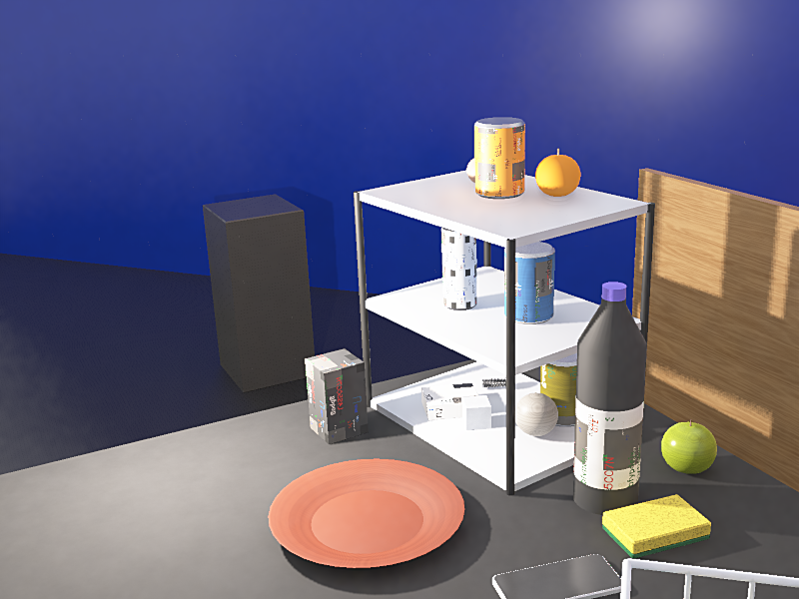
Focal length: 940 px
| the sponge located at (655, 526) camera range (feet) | 3.9 |
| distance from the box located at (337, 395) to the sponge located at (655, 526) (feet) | 1.7 |
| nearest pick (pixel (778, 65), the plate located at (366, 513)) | plate located at (366, 513) |
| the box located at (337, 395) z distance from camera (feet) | 4.8 |
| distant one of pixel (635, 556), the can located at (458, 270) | can located at (458, 270) |
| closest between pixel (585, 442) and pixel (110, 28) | pixel (585, 442) |
